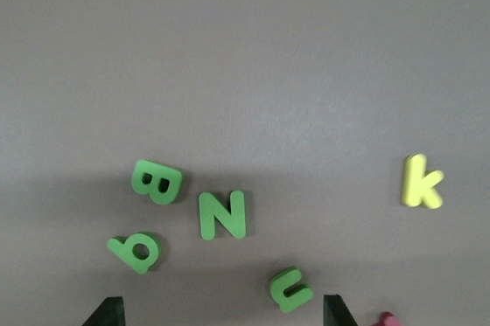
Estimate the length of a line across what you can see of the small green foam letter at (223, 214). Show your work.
Actual size ≈ 2.9 cm
Edges: (199, 216), (244, 214)
Size in the image = √((244 - 199)² + (216 - 214)²) = 45 px
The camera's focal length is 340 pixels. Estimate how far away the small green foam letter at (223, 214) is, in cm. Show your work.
Depth = focal length × actual size / size in the image = 340 × 2.9 / 45 = 21.9 cm
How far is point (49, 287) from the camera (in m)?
0.233
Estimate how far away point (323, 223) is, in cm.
22.7
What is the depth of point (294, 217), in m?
0.227
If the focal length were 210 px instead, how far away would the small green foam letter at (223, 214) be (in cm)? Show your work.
Depth = focal length × actual size / size in the image = 210 × 2.9 / 45 = 13.5 cm
